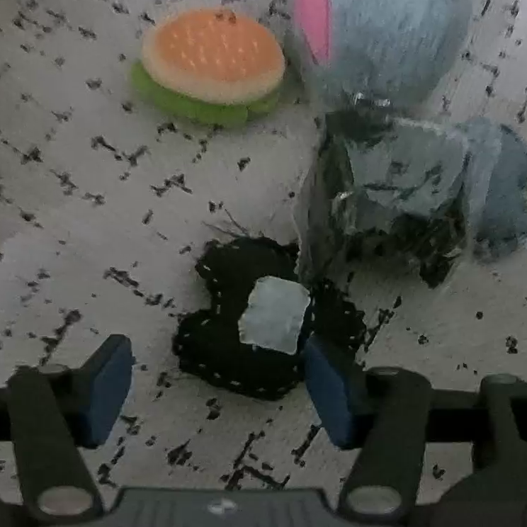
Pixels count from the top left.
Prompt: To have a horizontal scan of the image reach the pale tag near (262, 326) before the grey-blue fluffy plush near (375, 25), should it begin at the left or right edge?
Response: left

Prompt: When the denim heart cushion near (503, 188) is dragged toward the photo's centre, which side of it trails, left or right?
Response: right

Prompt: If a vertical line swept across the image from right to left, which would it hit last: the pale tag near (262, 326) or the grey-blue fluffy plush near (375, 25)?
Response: the pale tag

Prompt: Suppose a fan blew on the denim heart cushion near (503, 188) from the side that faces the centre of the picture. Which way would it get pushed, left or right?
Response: right

